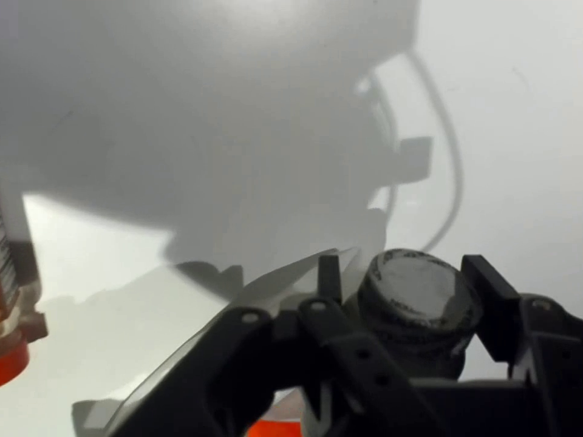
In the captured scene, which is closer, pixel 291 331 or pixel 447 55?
pixel 291 331

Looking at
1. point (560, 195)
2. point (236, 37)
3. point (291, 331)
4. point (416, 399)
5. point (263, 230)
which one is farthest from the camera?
point (560, 195)

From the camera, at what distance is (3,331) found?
21.7 centimetres

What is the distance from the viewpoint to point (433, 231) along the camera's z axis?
360 millimetres

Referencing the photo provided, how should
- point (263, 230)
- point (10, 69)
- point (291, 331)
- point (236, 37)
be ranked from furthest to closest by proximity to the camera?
point (263, 230) > point (236, 37) > point (10, 69) > point (291, 331)

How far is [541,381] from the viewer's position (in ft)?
0.276

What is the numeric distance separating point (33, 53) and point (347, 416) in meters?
0.228

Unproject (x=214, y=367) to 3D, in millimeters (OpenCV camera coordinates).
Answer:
(-17, 33, 99)

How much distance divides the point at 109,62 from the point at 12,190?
0.082 meters

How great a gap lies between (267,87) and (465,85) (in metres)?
0.160

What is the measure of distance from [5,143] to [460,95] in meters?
0.295

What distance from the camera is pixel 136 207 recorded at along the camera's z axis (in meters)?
0.264

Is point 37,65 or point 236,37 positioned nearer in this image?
point 37,65

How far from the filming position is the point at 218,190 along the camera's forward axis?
0.920 ft

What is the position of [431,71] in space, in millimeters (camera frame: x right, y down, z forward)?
(101, -107, 317)

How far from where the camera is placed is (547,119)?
37.8 centimetres

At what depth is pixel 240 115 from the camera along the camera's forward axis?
27.3cm

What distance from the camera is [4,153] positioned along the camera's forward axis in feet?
0.765

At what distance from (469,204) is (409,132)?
94mm

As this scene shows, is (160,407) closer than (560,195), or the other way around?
(160,407)

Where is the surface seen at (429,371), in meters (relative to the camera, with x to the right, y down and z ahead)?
(0.043, 0.048, 0.136)

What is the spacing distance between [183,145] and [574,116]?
1.148 feet

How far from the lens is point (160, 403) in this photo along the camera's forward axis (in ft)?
0.292
